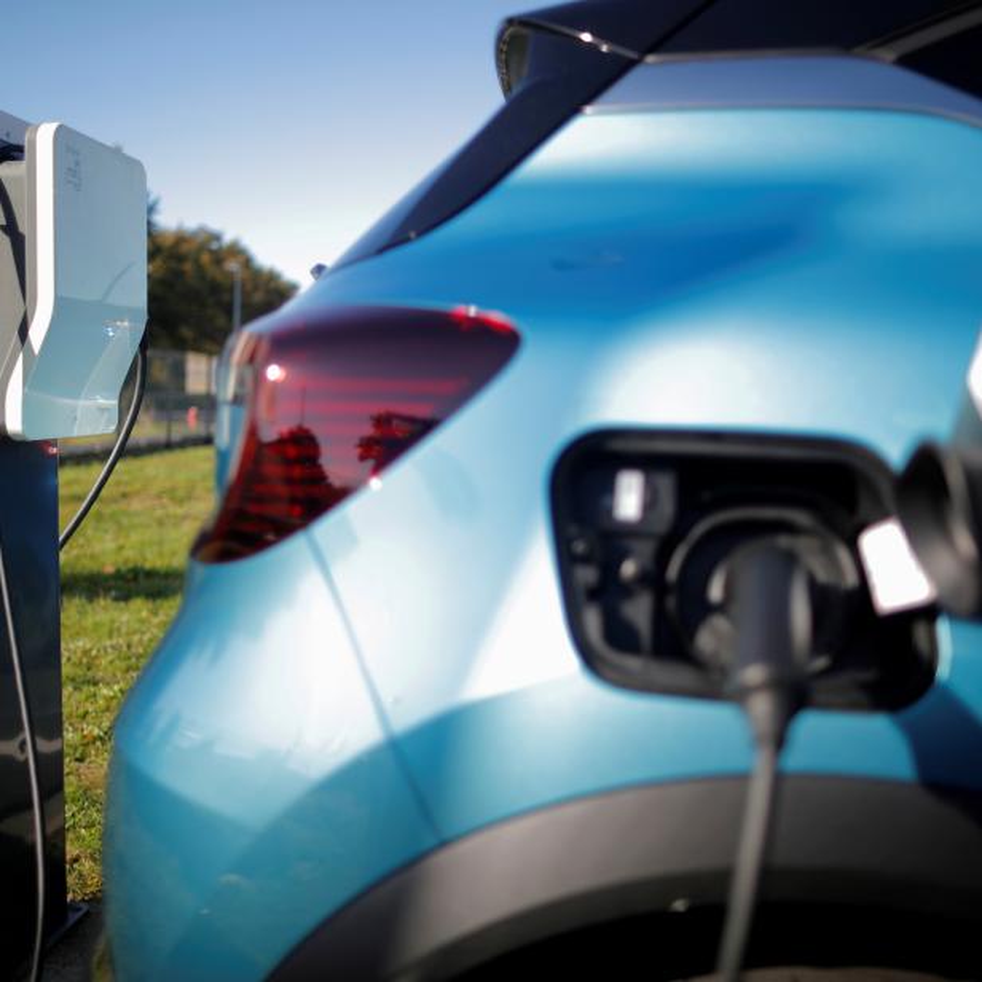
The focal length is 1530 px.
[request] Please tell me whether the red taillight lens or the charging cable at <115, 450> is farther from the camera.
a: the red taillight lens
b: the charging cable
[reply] b
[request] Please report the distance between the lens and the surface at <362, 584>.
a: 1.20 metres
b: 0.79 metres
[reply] a
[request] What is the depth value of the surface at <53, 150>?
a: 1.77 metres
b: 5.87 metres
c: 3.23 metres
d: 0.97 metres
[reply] a
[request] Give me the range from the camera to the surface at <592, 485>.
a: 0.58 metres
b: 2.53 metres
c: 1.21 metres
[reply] c
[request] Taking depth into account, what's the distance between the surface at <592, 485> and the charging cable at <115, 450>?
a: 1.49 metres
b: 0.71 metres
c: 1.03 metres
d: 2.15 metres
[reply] c
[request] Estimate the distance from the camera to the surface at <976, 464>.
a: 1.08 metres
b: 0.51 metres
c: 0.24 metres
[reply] a
